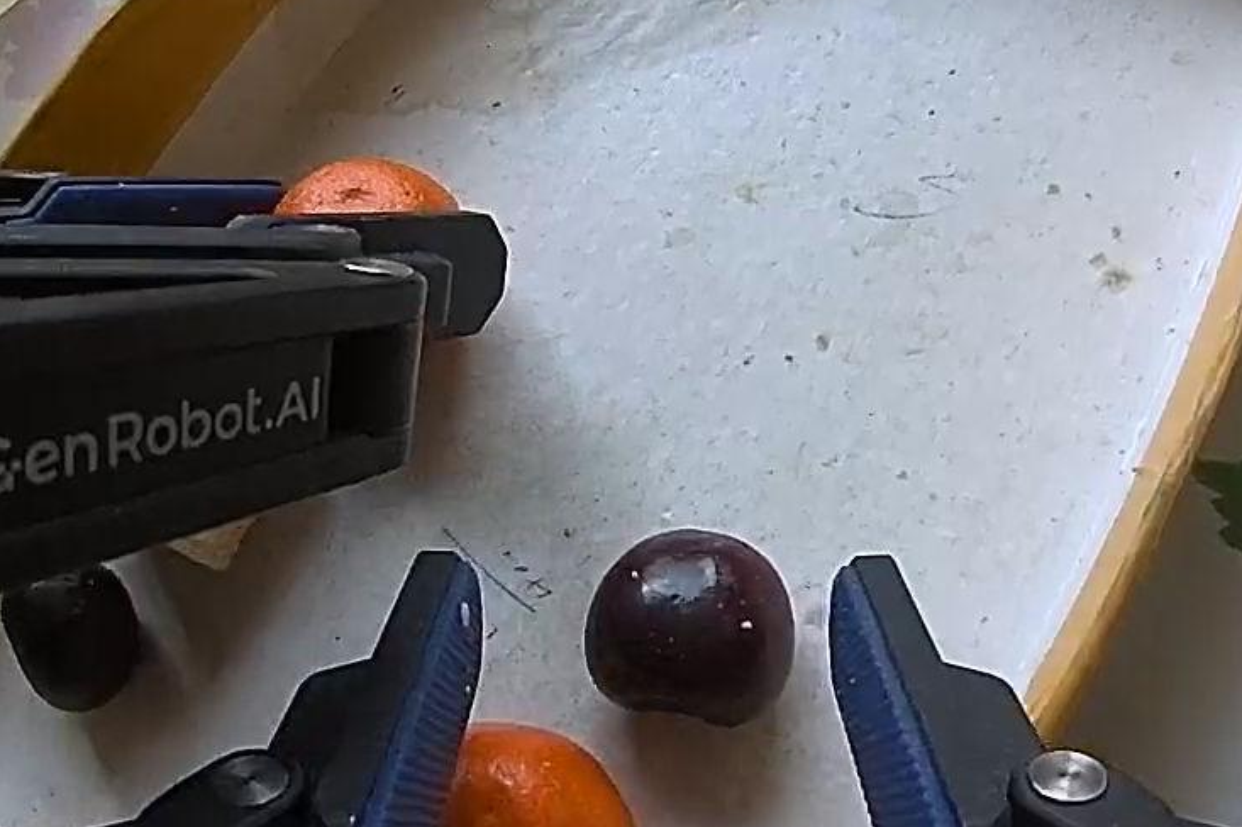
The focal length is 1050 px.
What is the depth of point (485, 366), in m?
0.179
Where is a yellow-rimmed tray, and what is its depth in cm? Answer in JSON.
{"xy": [870, 36], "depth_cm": 19.2}
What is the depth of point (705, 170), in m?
0.187
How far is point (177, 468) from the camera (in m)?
0.068
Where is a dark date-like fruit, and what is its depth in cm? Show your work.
Position in the image: (690, 610)
Edge pixels: (589, 605), (794, 643)
Size in pixels = √((794 − 589)² + (643 − 605)²) = 208 px
Actual size ≈ 2.8 cm
Depth = focal length × actual size / size in pixels = 1050 × 2.8 / 208 = 14.1 cm
